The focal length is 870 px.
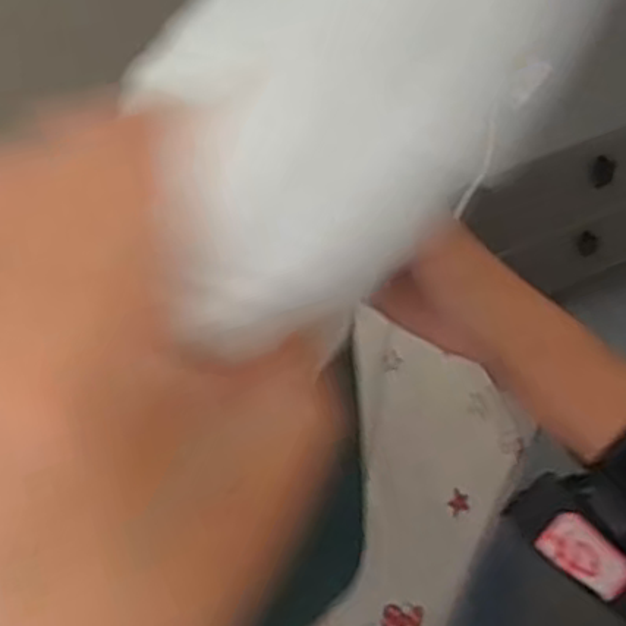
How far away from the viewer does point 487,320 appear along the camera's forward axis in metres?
0.40

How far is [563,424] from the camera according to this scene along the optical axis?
1.297ft

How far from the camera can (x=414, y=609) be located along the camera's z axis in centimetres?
62.8

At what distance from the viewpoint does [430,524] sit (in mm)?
662

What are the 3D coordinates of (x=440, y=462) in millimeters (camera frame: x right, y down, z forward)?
(98, 108, 669)

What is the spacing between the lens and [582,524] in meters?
0.39

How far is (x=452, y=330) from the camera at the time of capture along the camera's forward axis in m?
0.41

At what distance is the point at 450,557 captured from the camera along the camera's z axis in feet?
2.15

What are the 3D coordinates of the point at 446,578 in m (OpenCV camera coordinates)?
(0.098, 0.185, 0.651)

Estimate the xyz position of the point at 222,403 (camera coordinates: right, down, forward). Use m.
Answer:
(-0.016, 0.015, 0.165)

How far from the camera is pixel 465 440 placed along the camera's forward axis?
0.67 metres

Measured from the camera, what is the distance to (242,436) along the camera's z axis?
171 mm
